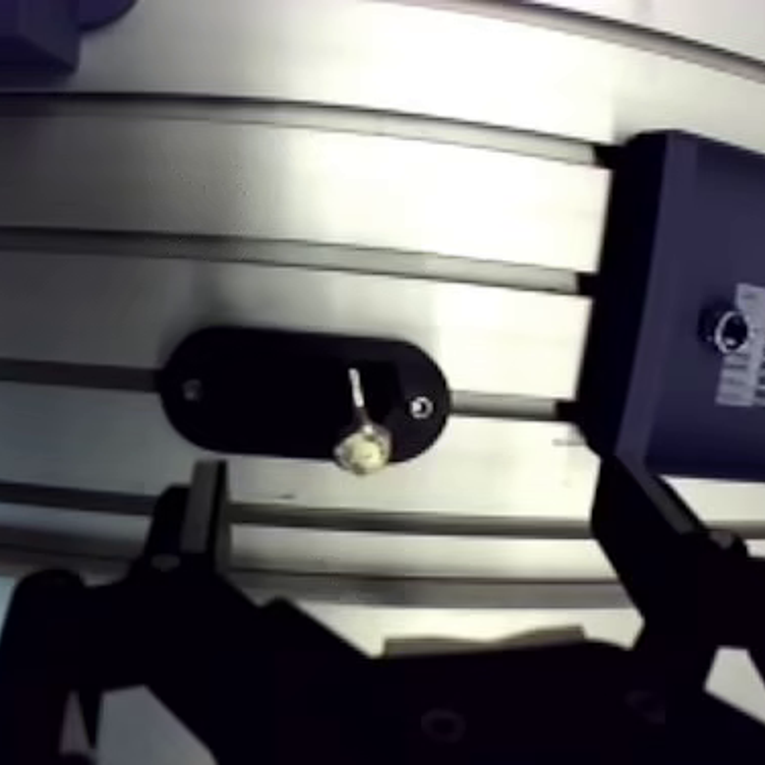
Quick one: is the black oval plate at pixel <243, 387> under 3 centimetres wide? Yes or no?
No
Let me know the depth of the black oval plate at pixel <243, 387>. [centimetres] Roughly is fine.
Roughly 28 centimetres from the viewpoint.
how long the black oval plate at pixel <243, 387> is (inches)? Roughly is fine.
It measures roughly 4 inches.
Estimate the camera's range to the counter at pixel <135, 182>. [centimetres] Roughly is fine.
27 centimetres.
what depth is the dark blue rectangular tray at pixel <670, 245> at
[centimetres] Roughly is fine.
Around 24 centimetres.
